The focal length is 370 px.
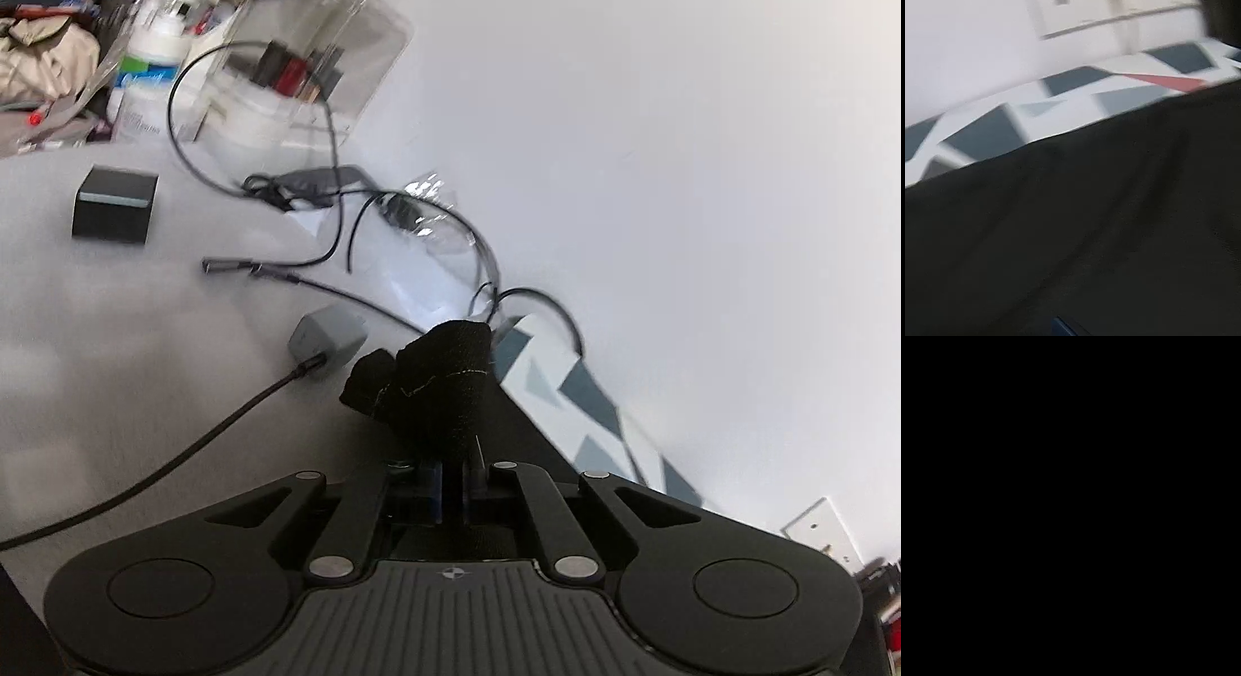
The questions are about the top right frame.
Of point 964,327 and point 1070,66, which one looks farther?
point 1070,66

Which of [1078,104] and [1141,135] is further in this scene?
[1078,104]

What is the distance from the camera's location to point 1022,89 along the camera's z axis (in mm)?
544

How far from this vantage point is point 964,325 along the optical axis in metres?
0.226

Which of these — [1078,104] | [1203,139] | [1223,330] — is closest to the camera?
[1223,330]

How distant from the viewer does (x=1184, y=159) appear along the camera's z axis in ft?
1.088

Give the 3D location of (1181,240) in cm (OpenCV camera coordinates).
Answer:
(8.1, 4.9, 25.9)

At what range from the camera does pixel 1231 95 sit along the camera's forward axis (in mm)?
395

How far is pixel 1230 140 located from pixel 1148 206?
12.0 centimetres

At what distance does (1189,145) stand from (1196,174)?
0.144 feet

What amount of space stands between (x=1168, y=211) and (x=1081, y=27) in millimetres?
360

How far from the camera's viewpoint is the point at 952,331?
222 millimetres

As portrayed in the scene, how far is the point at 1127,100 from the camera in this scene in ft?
1.505

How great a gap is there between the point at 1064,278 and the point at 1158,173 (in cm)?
13.3

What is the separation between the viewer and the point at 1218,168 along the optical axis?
12.30 inches

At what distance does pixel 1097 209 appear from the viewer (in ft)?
1.004

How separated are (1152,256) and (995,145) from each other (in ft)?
0.798

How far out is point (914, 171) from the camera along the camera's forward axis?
0.416m

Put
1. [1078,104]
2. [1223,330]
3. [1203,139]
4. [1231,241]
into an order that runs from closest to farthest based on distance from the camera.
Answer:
1. [1223,330]
2. [1231,241]
3. [1203,139]
4. [1078,104]

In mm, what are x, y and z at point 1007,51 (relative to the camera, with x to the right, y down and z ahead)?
(-87, -173, 524)

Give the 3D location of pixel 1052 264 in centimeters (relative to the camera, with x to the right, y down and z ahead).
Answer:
(-1.4, 7.0, 26.3)

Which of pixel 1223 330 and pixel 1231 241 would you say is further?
pixel 1231 241
